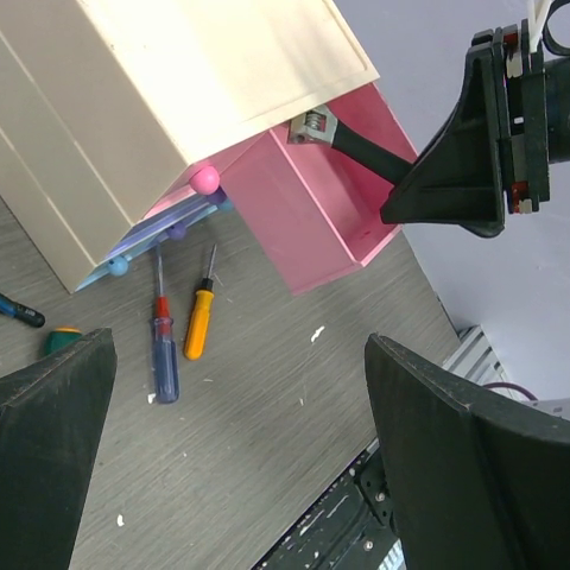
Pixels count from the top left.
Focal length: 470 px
How far to go forward till I'm level with the pink knob in inches? Digits only. -> 6.2
How far to go forward till I'm level with the pink drawer at (305, 198) in inches? Digits only. -> 6.2
The pink drawer at (305, 198) is on the left or the right of the end effector? -> right
